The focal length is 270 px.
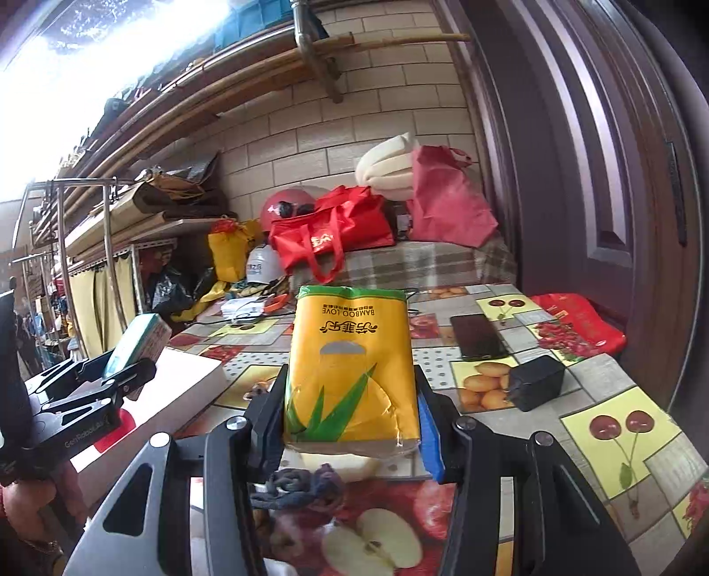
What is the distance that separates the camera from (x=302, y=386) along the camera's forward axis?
9.3 cm

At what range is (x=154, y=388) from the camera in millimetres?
349

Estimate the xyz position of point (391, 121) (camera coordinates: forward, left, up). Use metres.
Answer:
(1.010, -0.177, 0.790)

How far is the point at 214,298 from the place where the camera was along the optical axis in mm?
1038

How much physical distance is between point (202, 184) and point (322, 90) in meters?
0.741

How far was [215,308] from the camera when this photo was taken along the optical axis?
40.07 inches

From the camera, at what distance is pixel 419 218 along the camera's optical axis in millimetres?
794

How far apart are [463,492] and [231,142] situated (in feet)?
5.127

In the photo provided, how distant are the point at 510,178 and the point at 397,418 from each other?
909 mm

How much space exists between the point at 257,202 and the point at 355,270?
2.315 feet

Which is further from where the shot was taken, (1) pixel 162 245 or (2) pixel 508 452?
(1) pixel 162 245

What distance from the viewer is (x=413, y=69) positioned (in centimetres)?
91.0

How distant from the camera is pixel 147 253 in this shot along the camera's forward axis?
1.020 metres

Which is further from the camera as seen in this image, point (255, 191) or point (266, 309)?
point (255, 191)

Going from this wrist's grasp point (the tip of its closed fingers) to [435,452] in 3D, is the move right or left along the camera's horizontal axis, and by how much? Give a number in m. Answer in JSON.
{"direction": "right", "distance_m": 0.023}

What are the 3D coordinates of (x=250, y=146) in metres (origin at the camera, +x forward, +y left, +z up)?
(1.152, 0.506, 0.775)

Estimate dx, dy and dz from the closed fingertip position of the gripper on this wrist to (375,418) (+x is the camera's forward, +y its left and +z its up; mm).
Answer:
(-40, -7, -4)

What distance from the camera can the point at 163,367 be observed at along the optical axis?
0.411 m

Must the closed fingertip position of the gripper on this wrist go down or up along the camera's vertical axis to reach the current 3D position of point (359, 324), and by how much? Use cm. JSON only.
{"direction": "up", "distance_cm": 2.7}

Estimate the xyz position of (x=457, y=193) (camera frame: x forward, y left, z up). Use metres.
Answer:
(0.727, -0.317, 0.320)

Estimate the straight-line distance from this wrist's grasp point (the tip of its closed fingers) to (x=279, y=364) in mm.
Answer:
326

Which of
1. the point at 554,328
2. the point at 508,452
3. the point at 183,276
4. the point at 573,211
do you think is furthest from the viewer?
the point at 183,276

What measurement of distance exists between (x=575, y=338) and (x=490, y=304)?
9.26 inches

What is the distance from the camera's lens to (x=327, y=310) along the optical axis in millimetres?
110

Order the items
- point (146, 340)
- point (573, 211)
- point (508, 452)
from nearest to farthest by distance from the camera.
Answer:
point (508, 452)
point (146, 340)
point (573, 211)

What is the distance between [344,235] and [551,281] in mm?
676

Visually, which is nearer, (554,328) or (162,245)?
(554,328)
